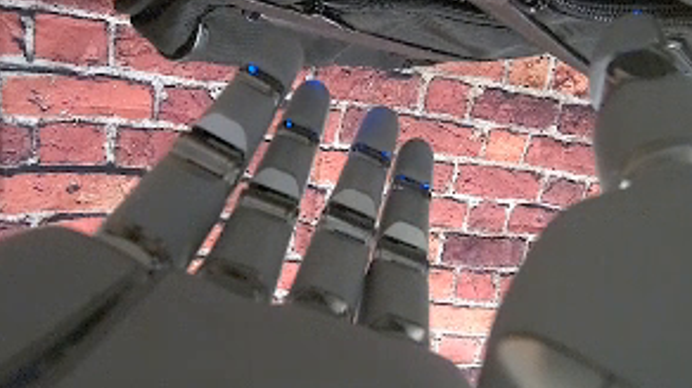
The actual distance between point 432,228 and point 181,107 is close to 499 mm.
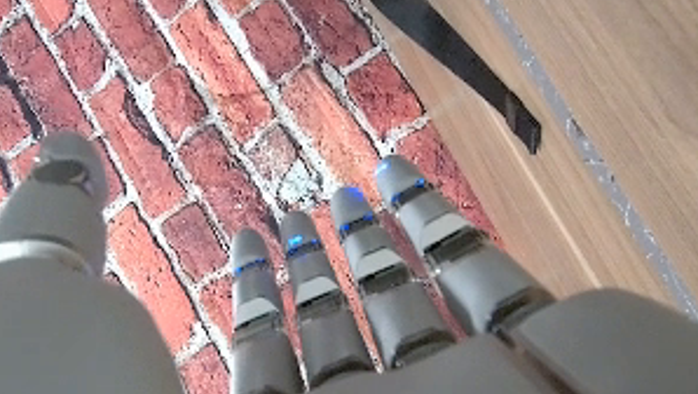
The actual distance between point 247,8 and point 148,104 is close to 167 mm.
